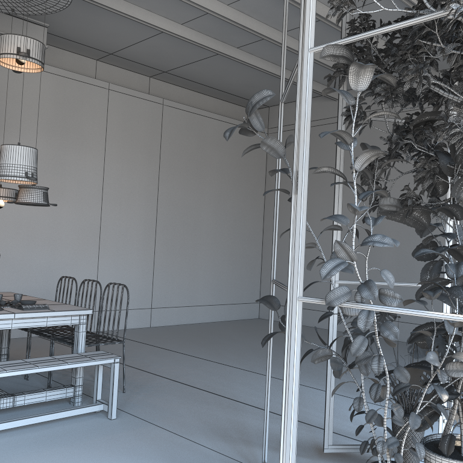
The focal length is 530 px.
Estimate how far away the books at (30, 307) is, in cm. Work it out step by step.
Edge pixels: (11, 306), (49, 307)
Actual size ≈ 30.5 cm
Apparent size = √((49 − 11)² + (307 − 306)²) = 38 px
Depth = focal length × actual size / apparent size = 530 × 30.5 / 38 = 425.4 cm
